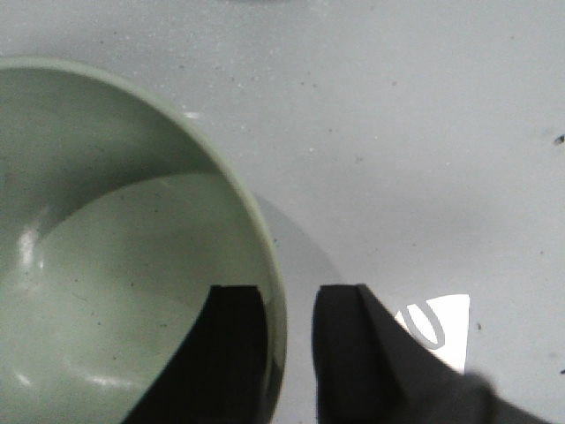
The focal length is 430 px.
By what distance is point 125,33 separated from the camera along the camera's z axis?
0.549 ft

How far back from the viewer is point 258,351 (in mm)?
87

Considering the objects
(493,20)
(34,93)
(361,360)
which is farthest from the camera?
(493,20)

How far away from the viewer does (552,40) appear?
150mm

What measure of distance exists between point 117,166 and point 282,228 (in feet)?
0.214

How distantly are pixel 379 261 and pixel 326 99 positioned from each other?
0.207 feet

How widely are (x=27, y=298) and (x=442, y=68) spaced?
0.178m

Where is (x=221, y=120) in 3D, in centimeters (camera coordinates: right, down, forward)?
(-2.2, -3.1, 16.5)

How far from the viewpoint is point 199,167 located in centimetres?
16.0

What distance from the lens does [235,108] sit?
0.164 metres

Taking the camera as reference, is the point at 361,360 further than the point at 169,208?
No

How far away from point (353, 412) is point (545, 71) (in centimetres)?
13.7

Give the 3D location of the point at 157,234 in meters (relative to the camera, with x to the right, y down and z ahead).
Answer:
(-0.047, 0.013, 0.167)

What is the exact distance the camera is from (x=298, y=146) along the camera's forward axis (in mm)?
163

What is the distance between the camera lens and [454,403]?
71mm

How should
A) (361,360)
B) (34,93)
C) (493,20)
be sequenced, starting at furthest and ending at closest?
1. (493,20)
2. (34,93)
3. (361,360)

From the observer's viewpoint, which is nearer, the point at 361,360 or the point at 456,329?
the point at 361,360

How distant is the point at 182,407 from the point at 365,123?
0.117m

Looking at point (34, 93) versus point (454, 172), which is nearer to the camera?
point (34, 93)

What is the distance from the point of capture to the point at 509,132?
0.505ft

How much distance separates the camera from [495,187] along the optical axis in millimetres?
155

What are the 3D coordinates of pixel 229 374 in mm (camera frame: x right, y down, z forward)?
(-9, 32, 81)

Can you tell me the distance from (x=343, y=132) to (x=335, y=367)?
9.7 centimetres
